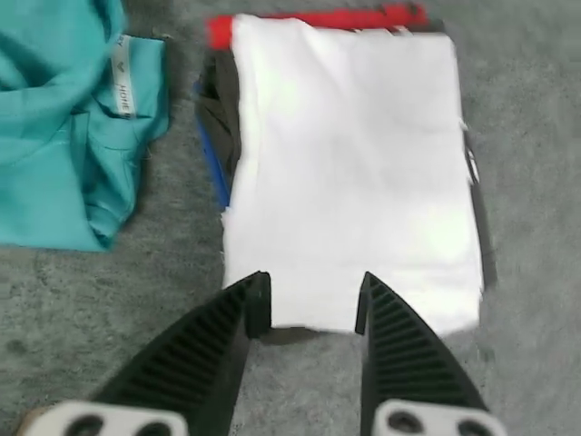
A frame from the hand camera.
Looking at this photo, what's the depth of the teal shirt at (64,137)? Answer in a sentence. The teal shirt at (64,137) lies at roughly 222 mm from the camera.
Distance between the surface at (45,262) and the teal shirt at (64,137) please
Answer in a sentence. distance from the surface at (45,262) to the teal shirt at (64,137) is roughly 84 mm
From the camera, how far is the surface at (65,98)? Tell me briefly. The depth at the surface at (65,98) is 215 mm.
